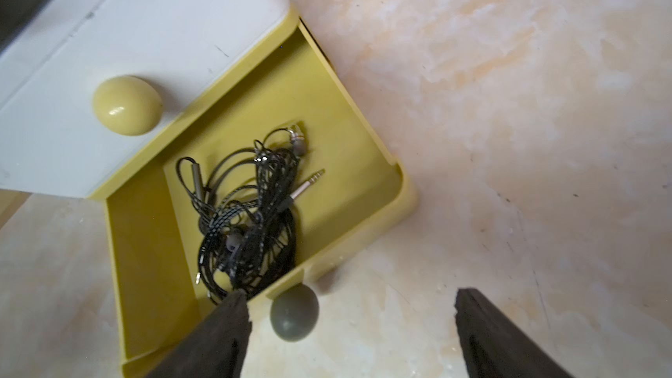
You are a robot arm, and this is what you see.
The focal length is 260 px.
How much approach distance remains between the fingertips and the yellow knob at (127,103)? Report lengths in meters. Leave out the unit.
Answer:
0.066
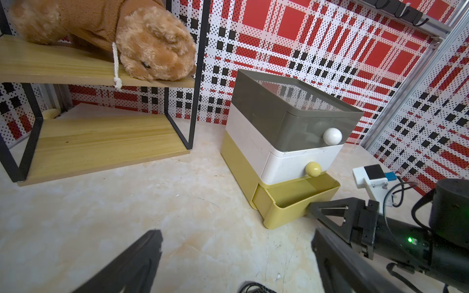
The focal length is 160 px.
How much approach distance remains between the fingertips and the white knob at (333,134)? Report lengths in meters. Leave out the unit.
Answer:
0.193
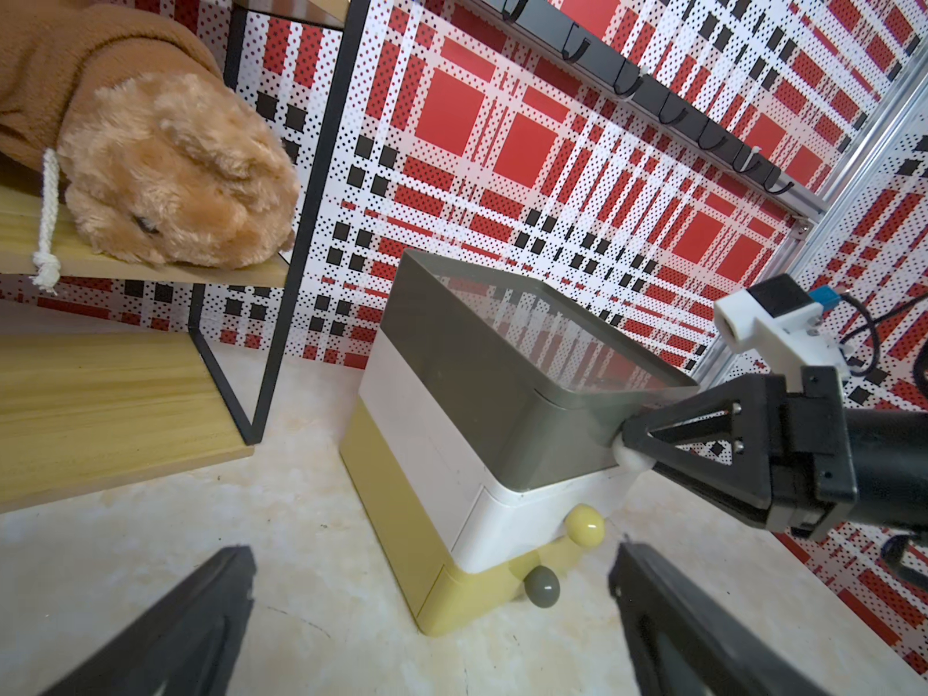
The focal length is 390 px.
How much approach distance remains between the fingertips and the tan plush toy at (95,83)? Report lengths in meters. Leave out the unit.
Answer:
0.165
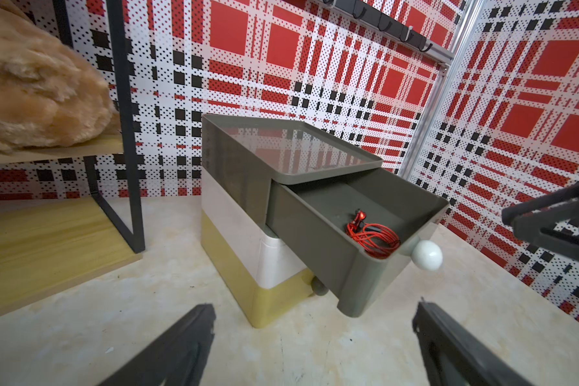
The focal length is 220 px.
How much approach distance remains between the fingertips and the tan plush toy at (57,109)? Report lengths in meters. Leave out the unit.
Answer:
0.133
